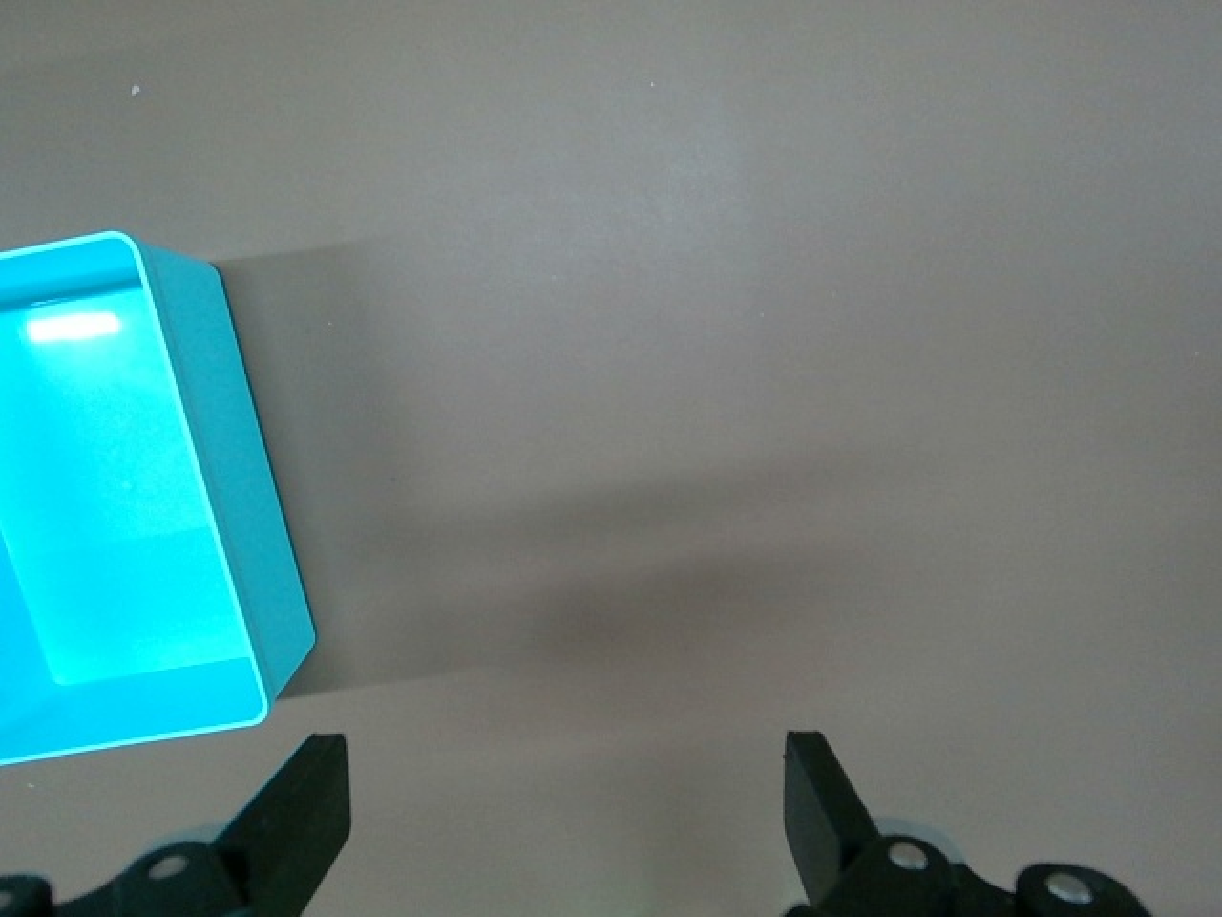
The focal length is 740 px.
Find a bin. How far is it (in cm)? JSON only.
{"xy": [239, 461], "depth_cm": 50.8}
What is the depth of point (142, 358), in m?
0.542
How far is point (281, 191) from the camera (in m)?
0.517
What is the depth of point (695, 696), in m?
0.588
